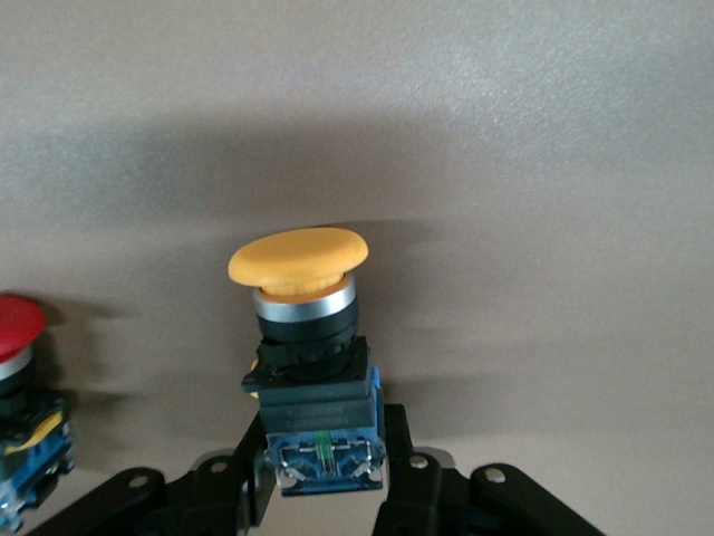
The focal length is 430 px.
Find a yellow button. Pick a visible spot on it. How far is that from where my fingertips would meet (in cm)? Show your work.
Where the fingertips would meet: at (331, 427), depth ~ 16.4 cm
Yellow button: at (304, 261), depth ~ 11.8 cm
Ahead = object depth - fingertip depth = 11.8 - 16.4 = -4.6 cm
Right of the fingertips ~ -0.4 cm
Down from the fingertips ~ -6.2 cm
Straight-line distance = sqrt(ahead**2 + right**2 + down**2) = sqrt((-4.6)**2 + (-0.4)**2 + (-6.2)**2) = 7.7 cm
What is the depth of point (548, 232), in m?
0.14
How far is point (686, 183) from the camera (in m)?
0.13
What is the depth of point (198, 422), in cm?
17.0
